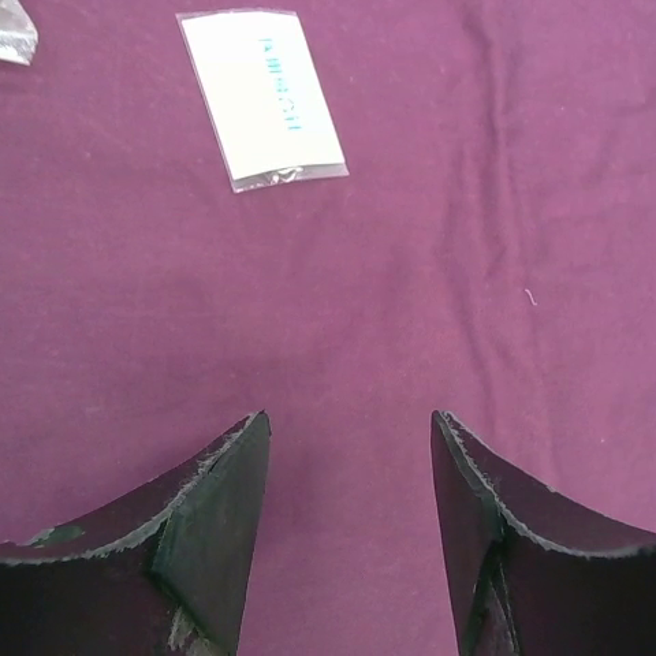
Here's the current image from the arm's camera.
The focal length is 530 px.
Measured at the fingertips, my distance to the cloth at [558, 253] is 164 mm.
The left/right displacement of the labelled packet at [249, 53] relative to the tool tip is 43 mm to the left.
